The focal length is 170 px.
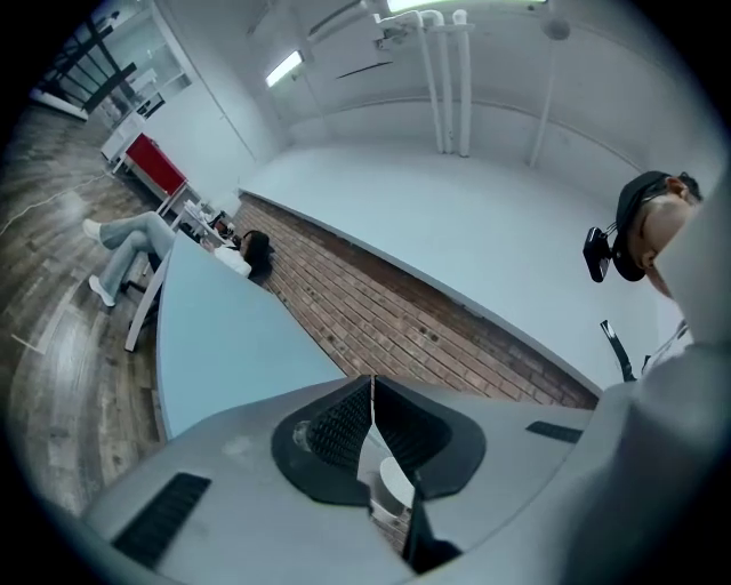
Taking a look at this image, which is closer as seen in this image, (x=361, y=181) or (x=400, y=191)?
(x=400, y=191)

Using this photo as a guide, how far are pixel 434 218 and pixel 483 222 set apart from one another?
12.31 inches

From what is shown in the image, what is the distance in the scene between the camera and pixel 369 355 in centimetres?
91.0

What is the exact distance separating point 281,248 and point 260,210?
120.4cm

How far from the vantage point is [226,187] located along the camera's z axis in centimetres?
271.4

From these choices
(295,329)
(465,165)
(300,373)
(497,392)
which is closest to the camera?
(300,373)

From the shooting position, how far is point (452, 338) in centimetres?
83.5

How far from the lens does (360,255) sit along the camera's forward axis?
1.238 m

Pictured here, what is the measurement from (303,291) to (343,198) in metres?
0.877

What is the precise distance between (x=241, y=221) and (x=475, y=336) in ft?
10.479

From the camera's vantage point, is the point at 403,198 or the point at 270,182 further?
the point at 270,182

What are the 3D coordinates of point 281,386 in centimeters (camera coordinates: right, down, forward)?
(-22.7, 24.8, 39.2)

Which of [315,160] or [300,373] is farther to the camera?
[315,160]

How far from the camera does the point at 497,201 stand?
961 mm

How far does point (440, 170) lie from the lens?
125.2cm

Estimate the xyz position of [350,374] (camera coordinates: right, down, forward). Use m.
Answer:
(-0.100, 0.449, 0.889)

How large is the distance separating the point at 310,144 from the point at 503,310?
13.233 feet

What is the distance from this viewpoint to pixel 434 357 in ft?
2.694

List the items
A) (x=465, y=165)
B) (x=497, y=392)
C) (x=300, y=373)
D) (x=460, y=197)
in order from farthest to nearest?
(x=465, y=165) → (x=460, y=197) → (x=497, y=392) → (x=300, y=373)

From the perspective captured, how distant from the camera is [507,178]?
3.399 ft

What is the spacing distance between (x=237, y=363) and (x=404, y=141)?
2.549 metres

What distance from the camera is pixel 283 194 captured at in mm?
1825

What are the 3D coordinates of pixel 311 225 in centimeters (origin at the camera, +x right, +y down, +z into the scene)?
(-55.6, -64.8, 157.4)
